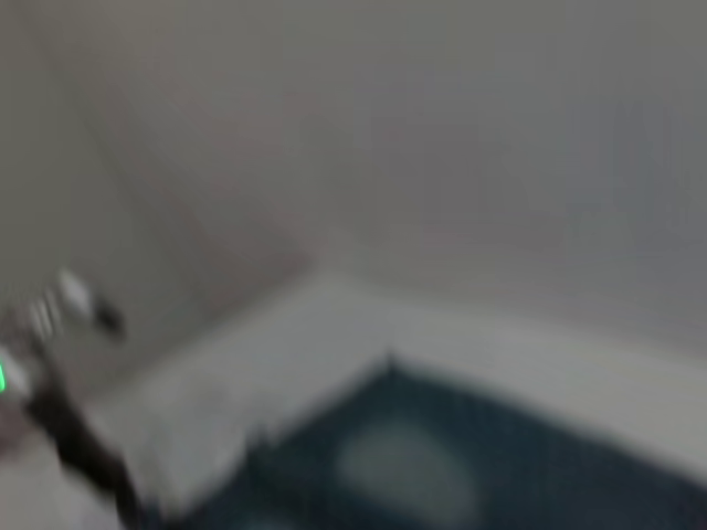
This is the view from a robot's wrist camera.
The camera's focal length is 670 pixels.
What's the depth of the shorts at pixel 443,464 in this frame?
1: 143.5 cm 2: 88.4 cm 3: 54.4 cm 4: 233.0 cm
3
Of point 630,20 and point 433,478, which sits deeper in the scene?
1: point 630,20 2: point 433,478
2
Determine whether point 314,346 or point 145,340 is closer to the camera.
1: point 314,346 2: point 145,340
1
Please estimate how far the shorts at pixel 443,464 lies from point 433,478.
1.6 cm.
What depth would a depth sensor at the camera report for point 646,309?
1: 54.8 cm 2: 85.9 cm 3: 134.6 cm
1
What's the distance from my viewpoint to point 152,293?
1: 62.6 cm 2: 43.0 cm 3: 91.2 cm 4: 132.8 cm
4
